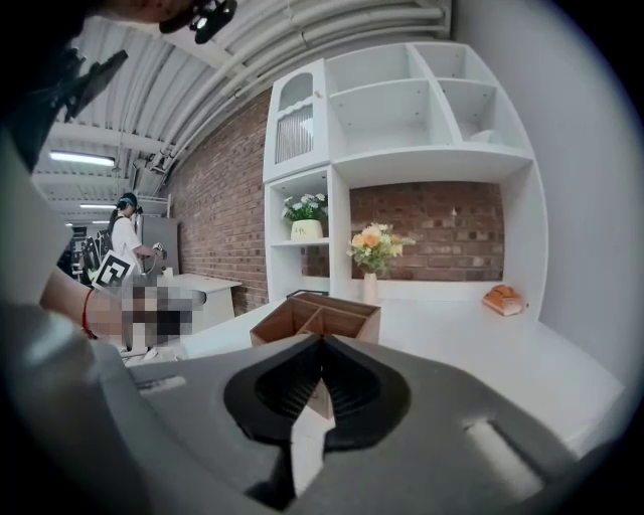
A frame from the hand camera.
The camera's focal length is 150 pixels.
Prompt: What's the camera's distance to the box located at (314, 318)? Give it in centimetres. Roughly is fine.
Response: Close to 26 centimetres.

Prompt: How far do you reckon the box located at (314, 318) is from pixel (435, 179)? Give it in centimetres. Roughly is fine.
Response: 69 centimetres

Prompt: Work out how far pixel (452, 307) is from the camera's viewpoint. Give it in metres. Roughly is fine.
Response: Maybe 0.44 metres.

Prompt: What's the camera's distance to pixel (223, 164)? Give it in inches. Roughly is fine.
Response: Approximately 47 inches.

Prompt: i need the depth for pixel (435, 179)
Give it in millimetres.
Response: Somewhere near 506 millimetres.

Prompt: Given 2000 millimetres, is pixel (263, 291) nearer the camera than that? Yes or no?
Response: Yes.

